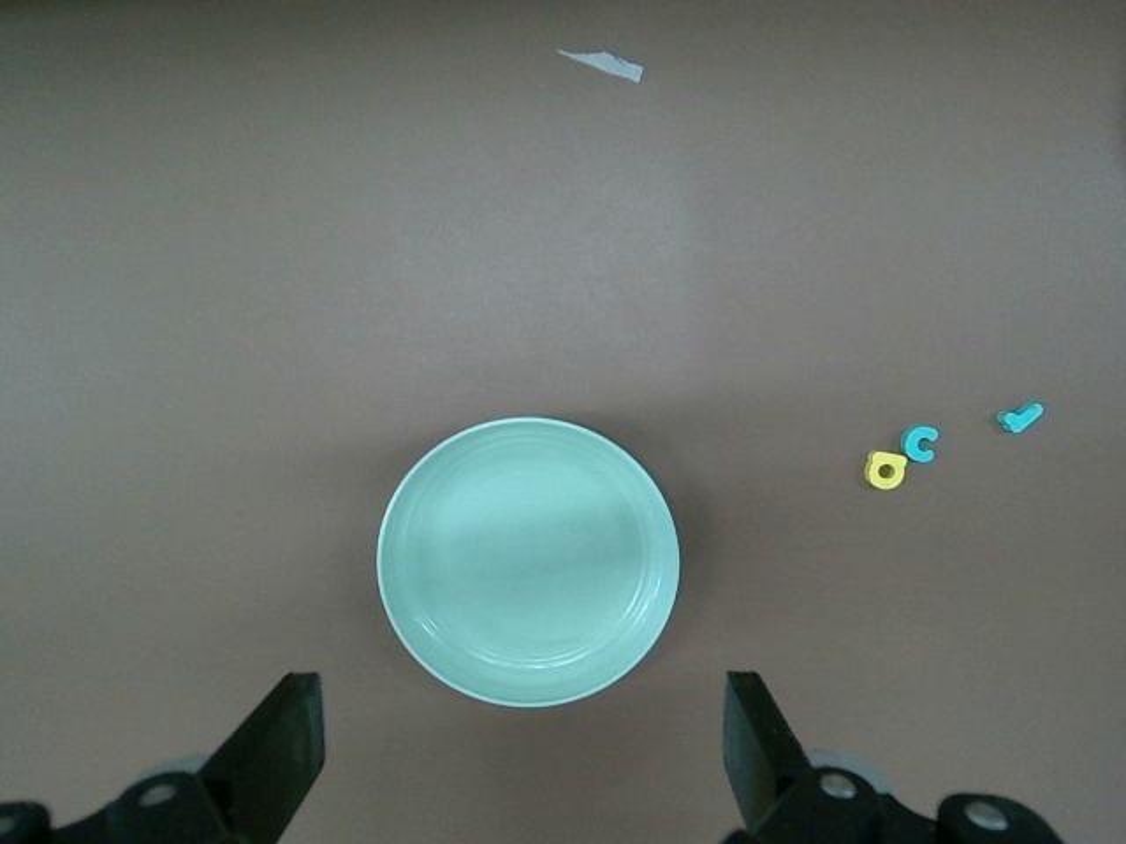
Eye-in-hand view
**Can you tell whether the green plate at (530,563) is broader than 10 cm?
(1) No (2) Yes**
(2) Yes

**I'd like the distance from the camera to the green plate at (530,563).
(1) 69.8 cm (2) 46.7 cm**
(2) 46.7 cm

